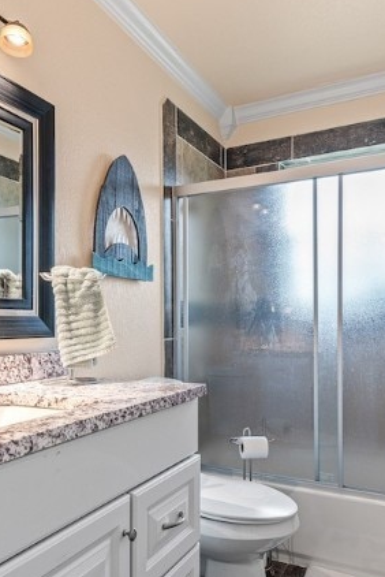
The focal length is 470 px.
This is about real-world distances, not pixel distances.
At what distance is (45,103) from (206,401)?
1605 mm

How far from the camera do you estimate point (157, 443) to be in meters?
1.21

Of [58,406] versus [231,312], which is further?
[231,312]

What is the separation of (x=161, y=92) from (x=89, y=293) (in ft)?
4.33

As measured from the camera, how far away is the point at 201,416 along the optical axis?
8.11 feet

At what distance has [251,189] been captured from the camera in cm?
245

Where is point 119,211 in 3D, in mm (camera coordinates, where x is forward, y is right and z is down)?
(1985, -307, -317)

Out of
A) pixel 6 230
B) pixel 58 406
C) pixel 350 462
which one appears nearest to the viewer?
pixel 58 406

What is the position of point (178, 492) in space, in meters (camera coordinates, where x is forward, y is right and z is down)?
(1.30, -0.04, 0.57)

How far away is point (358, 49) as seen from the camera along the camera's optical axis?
7.91ft

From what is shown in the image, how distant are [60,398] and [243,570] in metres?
1.00

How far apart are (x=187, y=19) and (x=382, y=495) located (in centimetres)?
228

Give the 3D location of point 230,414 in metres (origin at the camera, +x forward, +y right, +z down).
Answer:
(2.40, 0.19, 0.65)

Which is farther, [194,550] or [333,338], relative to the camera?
[333,338]

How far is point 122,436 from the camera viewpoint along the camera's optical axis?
1.07m

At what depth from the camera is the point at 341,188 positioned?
7.40 ft

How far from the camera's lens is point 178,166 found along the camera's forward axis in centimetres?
253

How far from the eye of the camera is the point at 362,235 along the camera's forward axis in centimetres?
220

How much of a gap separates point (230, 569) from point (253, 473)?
0.69 metres

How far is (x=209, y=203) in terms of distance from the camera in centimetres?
253

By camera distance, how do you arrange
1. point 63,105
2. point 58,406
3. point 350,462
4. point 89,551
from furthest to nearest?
1. point 350,462
2. point 63,105
3. point 58,406
4. point 89,551

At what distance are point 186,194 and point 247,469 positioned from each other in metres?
1.43

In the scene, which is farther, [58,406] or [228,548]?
[228,548]
